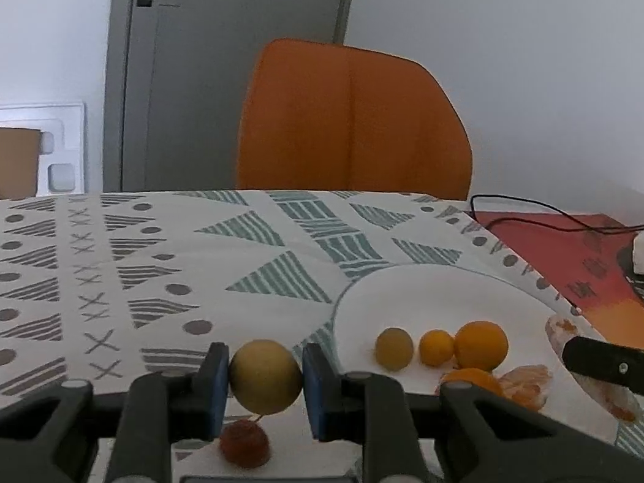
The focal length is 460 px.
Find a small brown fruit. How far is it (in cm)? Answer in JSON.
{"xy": [394, 348], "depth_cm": 27.7}
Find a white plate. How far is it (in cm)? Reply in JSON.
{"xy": [432, 290], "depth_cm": 33.2}
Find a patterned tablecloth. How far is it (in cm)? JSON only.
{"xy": [27, 279], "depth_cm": 30.9}
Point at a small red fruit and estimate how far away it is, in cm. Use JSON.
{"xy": [244, 444], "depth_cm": 20.9}
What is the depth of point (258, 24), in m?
1.536
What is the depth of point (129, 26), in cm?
138.2
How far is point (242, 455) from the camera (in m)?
0.209
